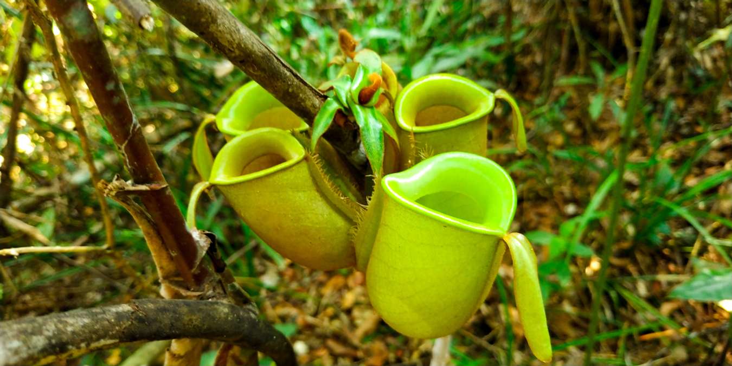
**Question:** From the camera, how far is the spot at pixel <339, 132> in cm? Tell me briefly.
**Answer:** Estimated at 21.7 cm.

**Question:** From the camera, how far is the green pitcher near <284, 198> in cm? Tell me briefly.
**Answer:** Estimated at 21.7 cm.

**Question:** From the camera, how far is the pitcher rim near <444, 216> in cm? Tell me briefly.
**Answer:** Estimated at 18.3 cm.

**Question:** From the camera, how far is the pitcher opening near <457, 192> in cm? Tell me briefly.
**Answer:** Estimated at 20.5 cm.

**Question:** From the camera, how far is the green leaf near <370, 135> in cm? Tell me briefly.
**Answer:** Estimated at 20.0 cm.

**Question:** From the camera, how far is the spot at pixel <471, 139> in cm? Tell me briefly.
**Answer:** Estimated at 23.6 cm.

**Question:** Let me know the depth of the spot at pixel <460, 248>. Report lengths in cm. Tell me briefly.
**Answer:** Close to 18.4 cm.

